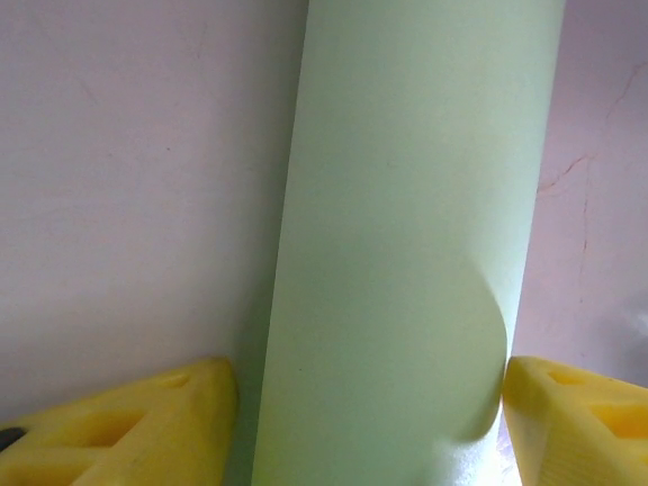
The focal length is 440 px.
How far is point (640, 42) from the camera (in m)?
0.181
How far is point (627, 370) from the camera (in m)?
0.215
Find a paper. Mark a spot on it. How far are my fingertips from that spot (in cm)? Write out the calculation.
Where the fingertips would meet: at (368, 380), depth ≈ 9.4 cm
Paper: at (416, 171), depth ≈ 7.9 cm
Ahead = object depth − fingertip depth = 7.9 − 9.4 = -1.5 cm
Right of the fingertips ≈ 0.8 cm
Down from the fingertips ≈ -4.3 cm
Total distance = √(ahead² + right² + down²) = √((-1.5)² + 0.8² + (-4.3)²) = 4.6 cm
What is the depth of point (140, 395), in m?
0.074
